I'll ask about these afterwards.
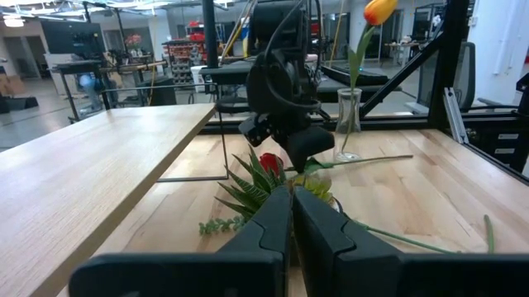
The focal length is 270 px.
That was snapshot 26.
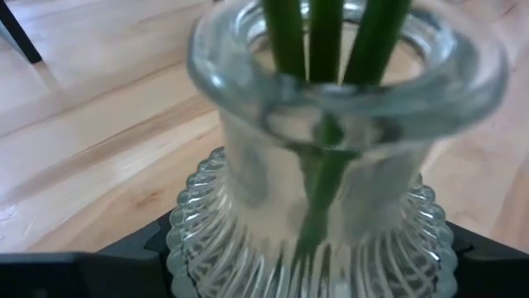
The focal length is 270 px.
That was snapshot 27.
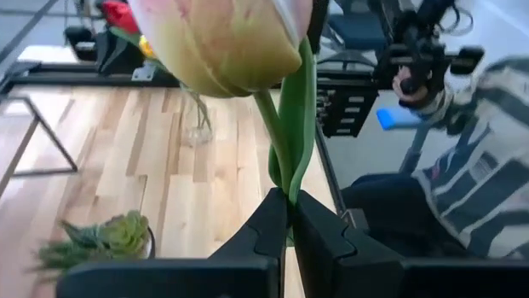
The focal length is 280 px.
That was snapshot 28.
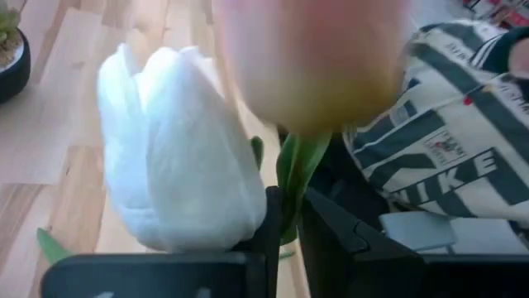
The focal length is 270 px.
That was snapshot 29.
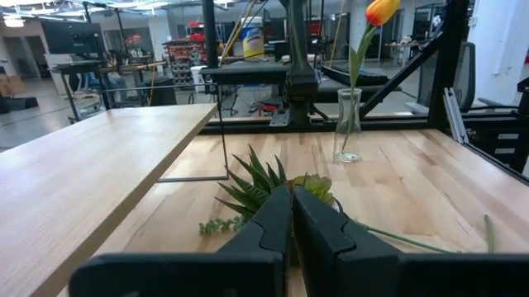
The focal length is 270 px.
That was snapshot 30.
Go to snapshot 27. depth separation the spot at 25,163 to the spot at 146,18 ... 139 mm
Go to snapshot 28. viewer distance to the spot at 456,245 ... 843 mm
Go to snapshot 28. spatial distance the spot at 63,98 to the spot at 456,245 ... 1192 mm
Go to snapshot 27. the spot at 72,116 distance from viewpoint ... 209 mm
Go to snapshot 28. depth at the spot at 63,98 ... 693 mm
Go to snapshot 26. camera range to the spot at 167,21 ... 3779 mm
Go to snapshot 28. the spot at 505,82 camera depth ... 740 mm
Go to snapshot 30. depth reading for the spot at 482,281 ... 36 mm
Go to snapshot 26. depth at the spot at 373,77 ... 865 mm
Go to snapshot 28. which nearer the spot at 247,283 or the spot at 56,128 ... the spot at 247,283
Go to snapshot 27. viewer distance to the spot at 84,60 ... 261 mm
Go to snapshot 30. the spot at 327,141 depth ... 701 mm
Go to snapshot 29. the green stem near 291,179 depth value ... 98 mm
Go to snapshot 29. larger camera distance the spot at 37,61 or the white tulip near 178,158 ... the spot at 37,61
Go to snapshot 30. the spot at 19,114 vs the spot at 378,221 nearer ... the spot at 378,221
